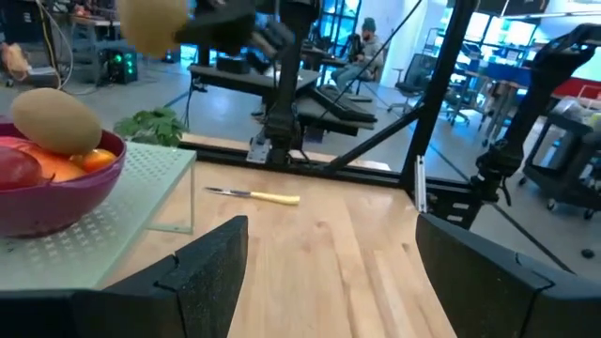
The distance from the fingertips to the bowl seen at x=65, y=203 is 226 millimetres.
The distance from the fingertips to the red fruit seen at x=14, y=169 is 240 millimetres.
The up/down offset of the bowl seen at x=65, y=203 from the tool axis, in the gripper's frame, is 46 millimetres down.
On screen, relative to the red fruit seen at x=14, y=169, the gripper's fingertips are lower.
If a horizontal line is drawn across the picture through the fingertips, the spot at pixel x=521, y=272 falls below it.
